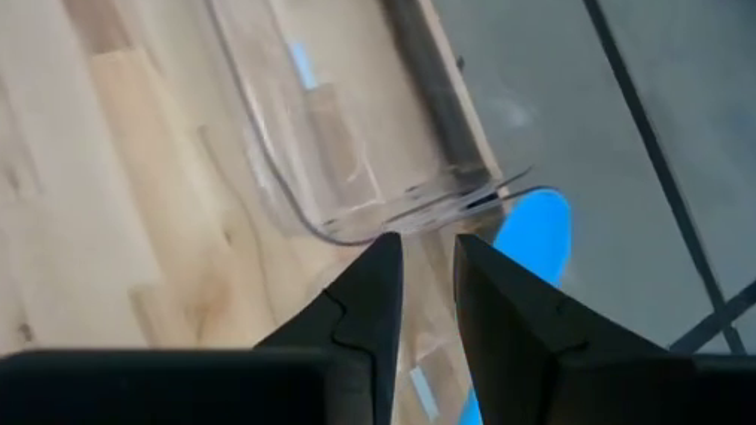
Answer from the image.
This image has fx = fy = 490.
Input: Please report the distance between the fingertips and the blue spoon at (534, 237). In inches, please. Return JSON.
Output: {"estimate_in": 8.1}
